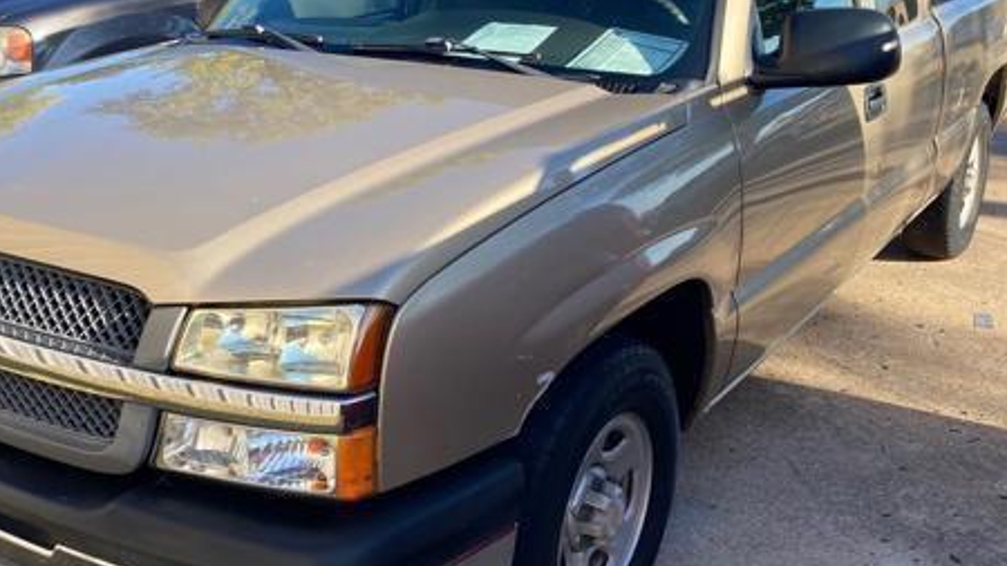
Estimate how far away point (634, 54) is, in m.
3.117
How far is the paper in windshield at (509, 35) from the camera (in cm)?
326.2
